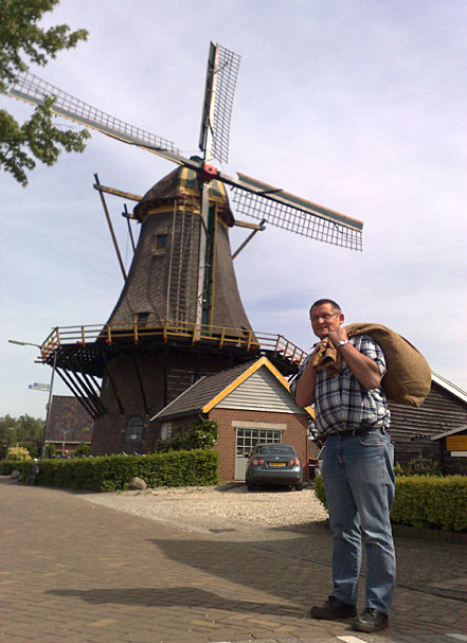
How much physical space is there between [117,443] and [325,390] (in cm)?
2401

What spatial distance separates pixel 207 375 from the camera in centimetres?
2670

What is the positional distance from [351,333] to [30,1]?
9965 millimetres

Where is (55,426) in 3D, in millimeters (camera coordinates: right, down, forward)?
(-18903, 11139, 60000)

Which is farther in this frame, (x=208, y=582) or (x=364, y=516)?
(x=208, y=582)

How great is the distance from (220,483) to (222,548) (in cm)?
1275

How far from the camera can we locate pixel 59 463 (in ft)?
78.1

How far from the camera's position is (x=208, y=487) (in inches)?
705

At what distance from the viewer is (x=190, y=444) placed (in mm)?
20375

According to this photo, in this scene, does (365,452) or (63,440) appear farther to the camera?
(63,440)

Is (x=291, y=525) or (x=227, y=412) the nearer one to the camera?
(x=291, y=525)

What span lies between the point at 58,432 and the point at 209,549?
56.3 m

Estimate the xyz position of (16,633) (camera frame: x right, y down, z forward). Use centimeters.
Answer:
(-122, 176, 317)

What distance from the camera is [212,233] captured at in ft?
95.3

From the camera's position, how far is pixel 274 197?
1215 inches

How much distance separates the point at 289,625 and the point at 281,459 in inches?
525

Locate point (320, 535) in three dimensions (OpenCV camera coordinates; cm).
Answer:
(129, 318, 839)

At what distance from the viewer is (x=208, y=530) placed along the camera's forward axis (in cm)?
900

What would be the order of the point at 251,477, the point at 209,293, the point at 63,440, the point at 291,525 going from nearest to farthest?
the point at 291,525, the point at 251,477, the point at 209,293, the point at 63,440

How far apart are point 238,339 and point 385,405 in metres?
22.1

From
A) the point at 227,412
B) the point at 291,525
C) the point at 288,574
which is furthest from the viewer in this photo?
the point at 227,412

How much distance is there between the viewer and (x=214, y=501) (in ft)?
46.2

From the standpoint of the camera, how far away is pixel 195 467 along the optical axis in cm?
1859
